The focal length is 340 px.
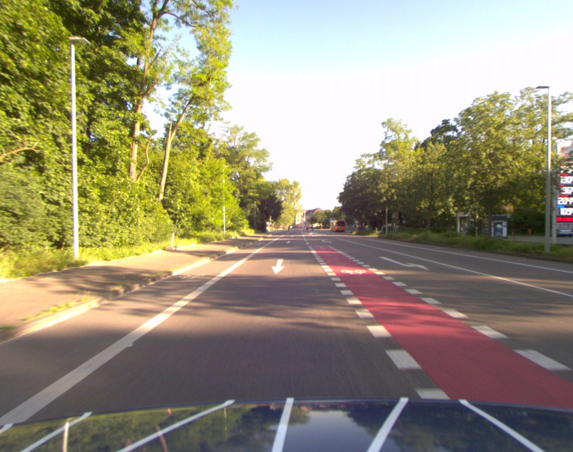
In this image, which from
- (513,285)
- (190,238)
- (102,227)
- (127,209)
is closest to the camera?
(513,285)

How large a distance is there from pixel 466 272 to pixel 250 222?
56.1 meters

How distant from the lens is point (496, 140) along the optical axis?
22.3 m

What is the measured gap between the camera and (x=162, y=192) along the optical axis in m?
28.1

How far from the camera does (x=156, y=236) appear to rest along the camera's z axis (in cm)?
2146

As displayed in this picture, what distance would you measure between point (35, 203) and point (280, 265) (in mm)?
9018

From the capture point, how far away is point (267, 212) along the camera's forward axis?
7448 cm

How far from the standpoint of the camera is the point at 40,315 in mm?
6509

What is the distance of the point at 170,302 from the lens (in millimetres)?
7920

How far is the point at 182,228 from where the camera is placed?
28293mm

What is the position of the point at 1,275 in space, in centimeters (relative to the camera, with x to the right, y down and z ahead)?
(-767, 133, 916)

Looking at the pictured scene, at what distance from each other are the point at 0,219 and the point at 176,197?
1866cm

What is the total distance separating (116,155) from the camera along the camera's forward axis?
19.0 m

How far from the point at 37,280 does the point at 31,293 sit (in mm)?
1946

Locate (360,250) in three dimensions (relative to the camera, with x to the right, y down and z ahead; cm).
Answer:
(489, 158, 2202)

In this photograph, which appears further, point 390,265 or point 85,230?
point 85,230

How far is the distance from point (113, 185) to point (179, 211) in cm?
815

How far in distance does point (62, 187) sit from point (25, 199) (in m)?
3.34

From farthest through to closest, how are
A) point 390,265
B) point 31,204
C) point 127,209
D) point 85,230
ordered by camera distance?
1. point 127,209
2. point 85,230
3. point 390,265
4. point 31,204

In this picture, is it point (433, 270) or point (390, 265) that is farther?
point (390, 265)

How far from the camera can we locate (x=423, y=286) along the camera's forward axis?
9111mm

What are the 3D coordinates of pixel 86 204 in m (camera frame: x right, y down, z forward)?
(-8.67, -0.94, 14.77)
